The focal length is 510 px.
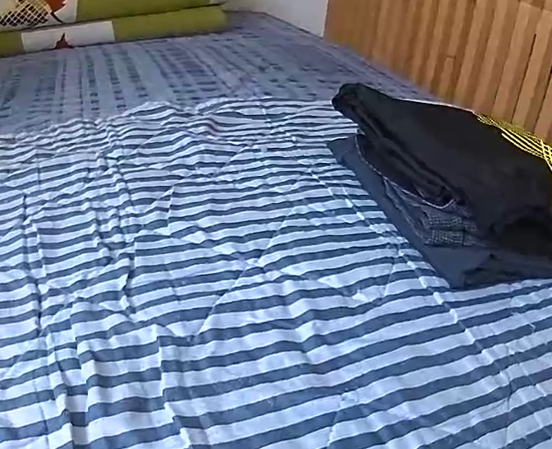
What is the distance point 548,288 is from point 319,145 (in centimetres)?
32.8

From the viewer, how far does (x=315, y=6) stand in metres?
1.855

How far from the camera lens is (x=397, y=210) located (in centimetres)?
47.1

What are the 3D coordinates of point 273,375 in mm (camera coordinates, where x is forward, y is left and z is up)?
(303, 2, -94)

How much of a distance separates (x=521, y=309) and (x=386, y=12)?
984 mm

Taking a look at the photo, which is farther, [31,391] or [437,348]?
[437,348]

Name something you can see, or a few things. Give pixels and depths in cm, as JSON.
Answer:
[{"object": "bedcover", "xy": [197, 320], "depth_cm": 34.2}]

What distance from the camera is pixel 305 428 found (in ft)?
0.889

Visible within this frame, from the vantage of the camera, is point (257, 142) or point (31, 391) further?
point (257, 142)

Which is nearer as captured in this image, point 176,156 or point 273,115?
point 176,156

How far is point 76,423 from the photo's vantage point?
0.847ft

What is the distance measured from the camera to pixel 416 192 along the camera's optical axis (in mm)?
453

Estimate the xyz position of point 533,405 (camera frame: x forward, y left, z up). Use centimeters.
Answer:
(29.2, -17.8, -11.6)

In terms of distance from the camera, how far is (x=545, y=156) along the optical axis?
0.524 meters

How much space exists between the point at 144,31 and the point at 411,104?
96.2 cm

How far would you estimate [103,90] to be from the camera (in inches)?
32.76

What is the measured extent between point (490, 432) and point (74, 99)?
78.2 cm

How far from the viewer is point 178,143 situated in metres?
0.601
